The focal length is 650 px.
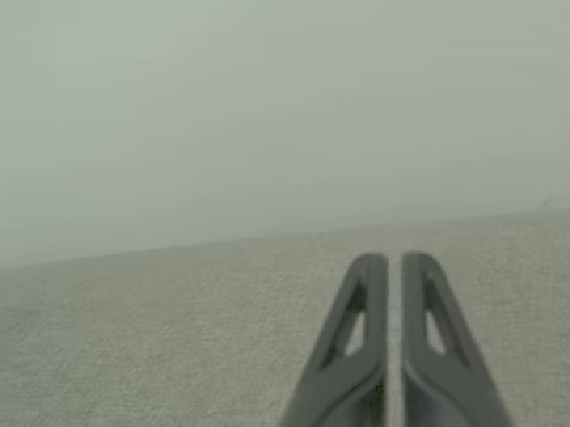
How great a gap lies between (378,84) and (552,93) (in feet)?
0.53

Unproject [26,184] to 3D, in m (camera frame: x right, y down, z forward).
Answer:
(-0.291, -0.033, 0.788)

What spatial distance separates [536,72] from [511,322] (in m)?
0.33

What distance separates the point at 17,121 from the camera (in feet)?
2.47

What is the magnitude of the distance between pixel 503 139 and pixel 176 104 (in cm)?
33.1

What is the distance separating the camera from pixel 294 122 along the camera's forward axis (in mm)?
654

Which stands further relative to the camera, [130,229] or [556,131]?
[130,229]

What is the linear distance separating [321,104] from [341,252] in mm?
232

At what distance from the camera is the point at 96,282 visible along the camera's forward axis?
50.7 centimetres

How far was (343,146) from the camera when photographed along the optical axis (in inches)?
25.59

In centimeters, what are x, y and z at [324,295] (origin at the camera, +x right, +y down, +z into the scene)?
(2.4, 4.9, 38.9)

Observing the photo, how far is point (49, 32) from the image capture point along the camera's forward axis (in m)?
0.69

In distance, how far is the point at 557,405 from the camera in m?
0.26

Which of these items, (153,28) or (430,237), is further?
(153,28)

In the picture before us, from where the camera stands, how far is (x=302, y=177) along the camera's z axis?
679mm

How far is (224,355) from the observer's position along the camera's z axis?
35.7 cm

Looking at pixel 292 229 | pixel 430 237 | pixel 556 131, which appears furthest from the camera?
pixel 292 229

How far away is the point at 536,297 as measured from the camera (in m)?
0.33

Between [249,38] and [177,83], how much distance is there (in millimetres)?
93

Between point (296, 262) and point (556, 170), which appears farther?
point (556, 170)

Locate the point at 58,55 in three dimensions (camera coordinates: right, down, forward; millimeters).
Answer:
(-227, -160, 699)

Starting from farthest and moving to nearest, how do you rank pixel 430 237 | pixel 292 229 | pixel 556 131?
pixel 292 229
pixel 556 131
pixel 430 237

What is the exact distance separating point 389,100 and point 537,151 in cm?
15.1
